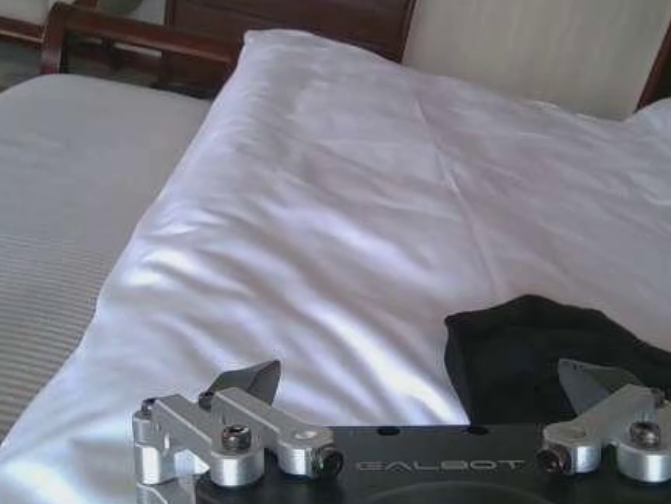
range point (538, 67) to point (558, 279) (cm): 328.6
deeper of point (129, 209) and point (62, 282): point (129, 209)
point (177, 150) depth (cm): 119.2
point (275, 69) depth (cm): 120.3
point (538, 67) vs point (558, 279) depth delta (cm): 292.9
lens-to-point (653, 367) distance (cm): 46.4
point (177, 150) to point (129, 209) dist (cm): 29.3
